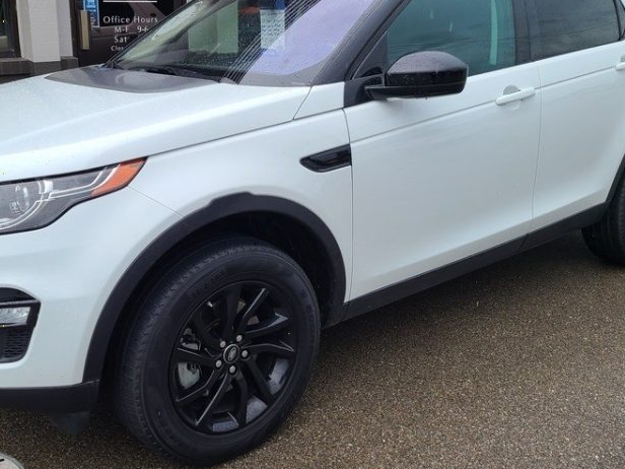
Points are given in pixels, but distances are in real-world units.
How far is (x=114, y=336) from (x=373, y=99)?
126cm

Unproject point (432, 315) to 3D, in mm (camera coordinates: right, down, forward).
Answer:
(615, 411, 3774)

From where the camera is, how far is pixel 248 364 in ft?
8.28

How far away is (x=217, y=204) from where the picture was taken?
2.30 metres

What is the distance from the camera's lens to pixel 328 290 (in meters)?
2.77

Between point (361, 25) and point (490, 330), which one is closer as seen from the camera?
point (361, 25)

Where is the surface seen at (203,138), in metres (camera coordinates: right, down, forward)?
(-0.35, -0.31, 2.29)

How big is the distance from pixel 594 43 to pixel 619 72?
0.73 ft

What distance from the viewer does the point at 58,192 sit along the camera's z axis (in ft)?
6.75

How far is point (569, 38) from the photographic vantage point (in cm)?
354

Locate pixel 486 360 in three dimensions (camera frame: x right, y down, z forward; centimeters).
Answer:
(78, 57, 333)

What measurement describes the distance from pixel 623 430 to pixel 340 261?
1.25 metres

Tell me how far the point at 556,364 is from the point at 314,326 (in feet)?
4.21

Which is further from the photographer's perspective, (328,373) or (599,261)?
(599,261)

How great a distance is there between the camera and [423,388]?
122 inches

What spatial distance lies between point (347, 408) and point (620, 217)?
2.06m

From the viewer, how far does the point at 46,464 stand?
2.59 m

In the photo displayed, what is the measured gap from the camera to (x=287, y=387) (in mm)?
2657

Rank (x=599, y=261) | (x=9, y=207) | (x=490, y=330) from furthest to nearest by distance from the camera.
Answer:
1. (x=599, y=261)
2. (x=490, y=330)
3. (x=9, y=207)

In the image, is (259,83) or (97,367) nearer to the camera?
(97,367)

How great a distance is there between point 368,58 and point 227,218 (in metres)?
0.83

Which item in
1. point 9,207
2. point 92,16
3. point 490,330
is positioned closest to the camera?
point 9,207

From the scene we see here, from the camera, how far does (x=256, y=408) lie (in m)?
2.61
